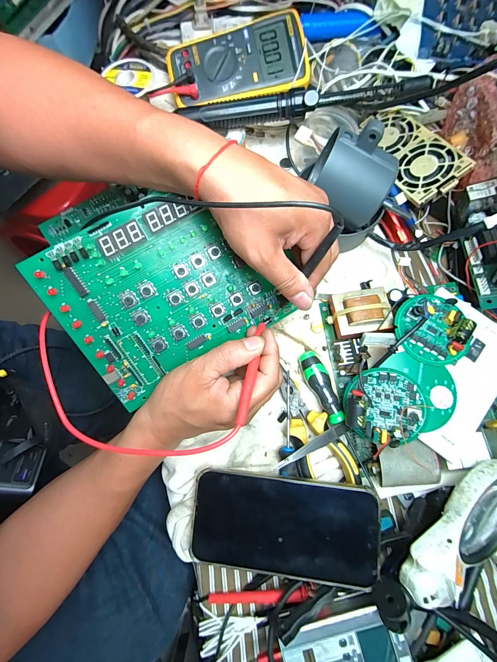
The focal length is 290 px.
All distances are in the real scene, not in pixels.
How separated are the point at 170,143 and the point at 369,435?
0.291 m

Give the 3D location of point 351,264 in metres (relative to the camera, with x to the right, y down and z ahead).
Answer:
(0.128, -0.083, 0.355)

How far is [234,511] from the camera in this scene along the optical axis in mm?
260

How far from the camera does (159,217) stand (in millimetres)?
248

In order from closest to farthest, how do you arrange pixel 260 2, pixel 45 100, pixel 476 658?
pixel 45 100, pixel 476 658, pixel 260 2

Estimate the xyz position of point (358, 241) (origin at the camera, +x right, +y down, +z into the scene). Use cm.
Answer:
(13.4, -10.9, 34.8)

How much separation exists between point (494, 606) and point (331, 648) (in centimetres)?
17.4

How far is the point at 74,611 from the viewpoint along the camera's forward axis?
0.282 meters

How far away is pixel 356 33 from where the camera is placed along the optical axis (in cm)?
38.9

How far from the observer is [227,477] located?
0.862 ft

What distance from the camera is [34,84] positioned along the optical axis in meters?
0.196

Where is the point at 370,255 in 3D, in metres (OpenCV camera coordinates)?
(0.152, -0.094, 0.356)

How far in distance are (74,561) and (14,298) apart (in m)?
1.167

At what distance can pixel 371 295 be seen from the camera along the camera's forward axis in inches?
11.96

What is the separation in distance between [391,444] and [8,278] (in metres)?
1.373

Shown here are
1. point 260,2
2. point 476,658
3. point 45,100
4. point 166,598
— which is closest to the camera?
point 45,100

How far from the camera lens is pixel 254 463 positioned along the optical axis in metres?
0.287

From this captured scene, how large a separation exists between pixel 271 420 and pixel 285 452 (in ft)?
0.126

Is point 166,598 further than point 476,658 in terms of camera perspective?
Yes

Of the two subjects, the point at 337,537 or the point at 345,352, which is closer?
the point at 337,537

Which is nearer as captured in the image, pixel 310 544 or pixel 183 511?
pixel 310 544

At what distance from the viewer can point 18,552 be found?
0.820 ft

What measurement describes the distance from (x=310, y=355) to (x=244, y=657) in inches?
11.08
